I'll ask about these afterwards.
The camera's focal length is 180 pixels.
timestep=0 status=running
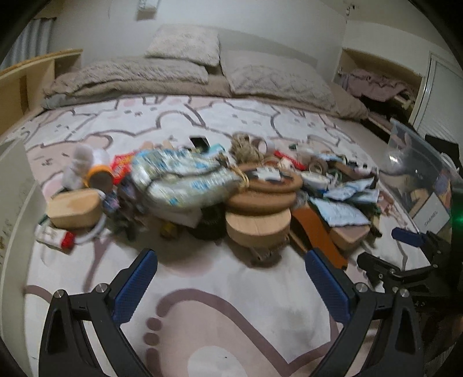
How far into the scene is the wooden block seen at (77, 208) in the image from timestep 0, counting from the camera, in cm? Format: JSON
{"result_cm": 14.6}
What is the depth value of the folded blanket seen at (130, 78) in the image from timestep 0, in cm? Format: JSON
{"result_cm": 52.6}
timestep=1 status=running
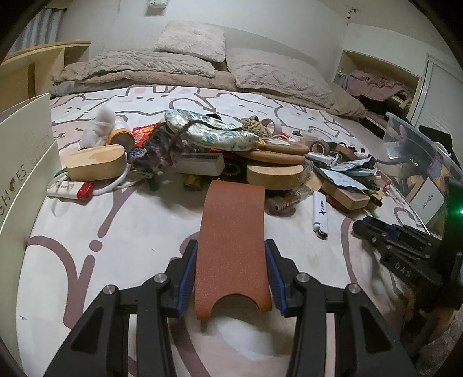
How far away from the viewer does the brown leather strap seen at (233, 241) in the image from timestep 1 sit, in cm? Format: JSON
{"result_cm": 11.2}
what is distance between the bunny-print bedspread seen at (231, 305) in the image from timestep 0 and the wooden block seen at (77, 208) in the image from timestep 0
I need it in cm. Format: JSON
{"result_cm": 19.4}
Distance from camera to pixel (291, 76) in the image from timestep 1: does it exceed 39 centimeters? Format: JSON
{"result": true}
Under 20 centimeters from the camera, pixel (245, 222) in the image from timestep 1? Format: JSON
{"result": true}
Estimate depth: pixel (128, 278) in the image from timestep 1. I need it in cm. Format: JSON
{"result_cm": 11.1}
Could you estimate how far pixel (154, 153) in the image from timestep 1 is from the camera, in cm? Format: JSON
{"result_cm": 17.0}
